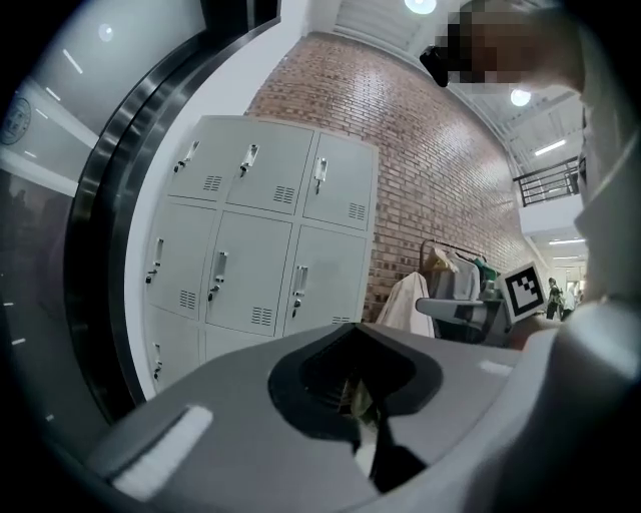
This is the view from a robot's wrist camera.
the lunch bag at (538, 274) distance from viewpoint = Not in this picture
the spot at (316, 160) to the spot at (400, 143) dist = 1040 mm
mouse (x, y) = Mouse not visible
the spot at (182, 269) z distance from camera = 405 mm
